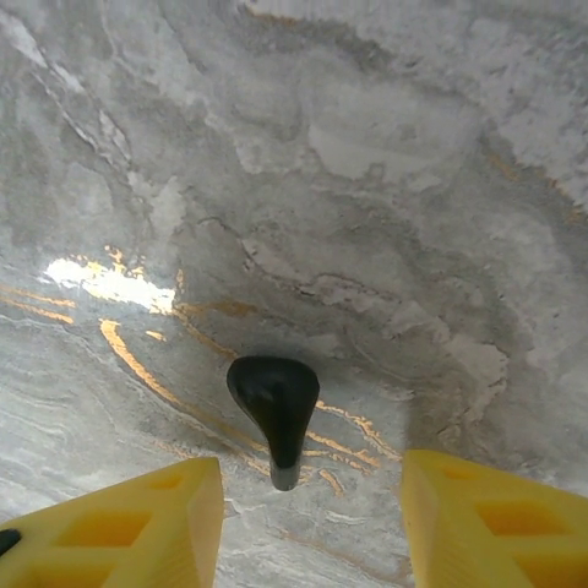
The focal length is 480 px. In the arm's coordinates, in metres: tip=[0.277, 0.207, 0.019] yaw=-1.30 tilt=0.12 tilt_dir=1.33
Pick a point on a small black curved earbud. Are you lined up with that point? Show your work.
Small black curved earbud: pixel (275, 388)
Spot straight below the gripper: (314, 455)
Error right in the image ≈ -0.006 m
Error up in the image ≈ 0.022 m
Image right, in the arm's axes = (cos(yaw), sin(yaw)) = (cos(-1.30), sin(-1.30)) = (0.267, -0.964)
Image up, in the arm's axes = (-sin(yaw), cos(yaw)) = (0.964, 0.267)
Move = error right × image right + error up × image up = -0.006 × (0.267, -0.964) + 0.022 × (0.964, 0.267) = (0.020, 0.012) m
Goal = tip + move = (0.277, 0.207) + (0.020, 0.012) = (0.297, 0.219) m
Distance to move = √(0.020² + 0.012²) = 0.023 m
Lined up (within 0.02 m)? 0.023 ≥ 0.02, so no
